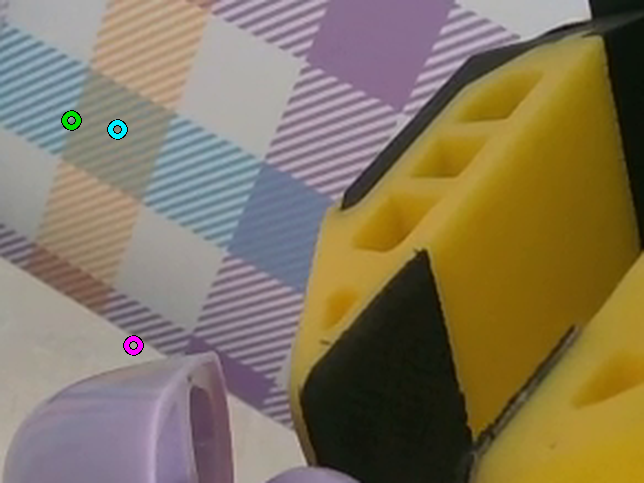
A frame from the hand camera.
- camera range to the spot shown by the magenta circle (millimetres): 703
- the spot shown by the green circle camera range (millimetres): 779
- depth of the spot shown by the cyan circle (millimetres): 766
